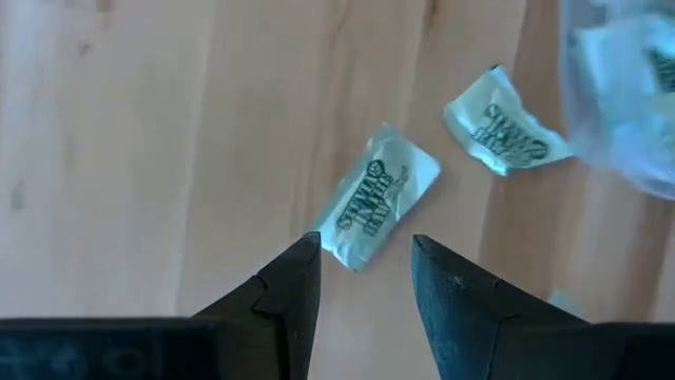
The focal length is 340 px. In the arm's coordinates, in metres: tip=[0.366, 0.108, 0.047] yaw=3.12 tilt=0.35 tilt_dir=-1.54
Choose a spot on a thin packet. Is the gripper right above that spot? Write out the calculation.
Thin packet: pixel (383, 186)
Where the gripper would land: (365, 237)
Gap right in the image ~ 0.008 m
Gap up in the image ~ 0.021 m
Image right, in the arm's axes = (cos(yaw), sin(yaw)) = (cos(3.12), sin(3.12)) = (-1.000, 0.022)
Image up, in the arm's axes = (-sin(yaw), cos(yaw)) = (-0.022, -1.000)
Move = gap right * image right + gap up * image up = 0.008 * (-1.000, 0.022) + 0.021 * (-0.022, -1.000) = (-0.008, -0.021) m
Goal = tip + move = (0.366, 0.108) + (-0.008, -0.021) = (0.358, 0.087) m
Distance to move = sqrt((-0.008)**2 + (-0.021)**2) = 0.022 m
Lined up (within 0.02 m)? 0.022 >= 0.02, so no
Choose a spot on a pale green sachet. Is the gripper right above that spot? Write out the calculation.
Pale green sachet: pixel (500, 133)
Where the gripper would land: (365, 237)
Gap right in the image ~ 0.059 m
Gap up in the image ~ 0.044 m
Image right, in the arm's axes = (cos(yaw), sin(yaw)) = (cos(3.12), sin(3.12)) = (-1.000, 0.022)
Image up, in the arm's axes = (-sin(yaw), cos(yaw)) = (-0.022, -1.000)
Move = gap right * image right + gap up * image up = 0.059 * (-1.000, 0.022) + 0.044 * (-0.022, -1.000) = (-0.060, -0.043) m
Goal = tip + move = (0.366, 0.108) + (-0.060, -0.043) = (0.306, 0.065) m
Distance to move = sqrt((-0.060)**2 + (-0.043)**2) = 0.074 m
Lined up (within 0.02 m)? 0.074 >= 0.02, so no
